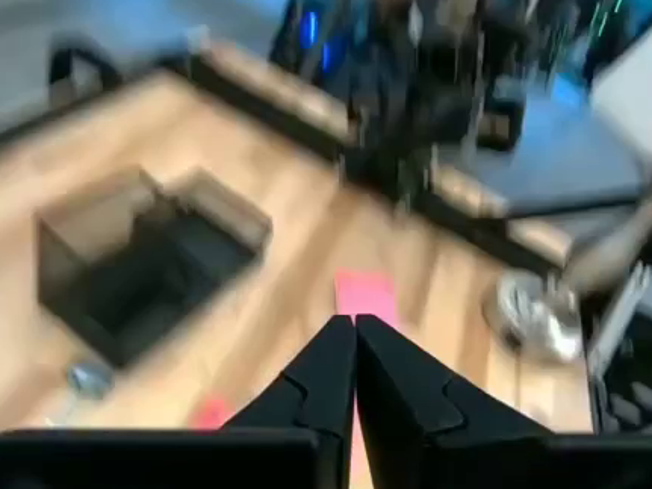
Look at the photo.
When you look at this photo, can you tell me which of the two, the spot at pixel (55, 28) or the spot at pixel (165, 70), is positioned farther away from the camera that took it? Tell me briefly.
The spot at pixel (55, 28), it's more distant.
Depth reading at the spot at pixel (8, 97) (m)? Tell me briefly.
Looks like 1.81 meters.
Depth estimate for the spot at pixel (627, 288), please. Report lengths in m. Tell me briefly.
Estimated at 0.64 meters.
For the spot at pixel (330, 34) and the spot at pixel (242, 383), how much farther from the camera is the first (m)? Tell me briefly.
About 1.88 meters further away.
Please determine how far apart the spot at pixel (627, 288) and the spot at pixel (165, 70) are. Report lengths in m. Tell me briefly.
~0.72 meters
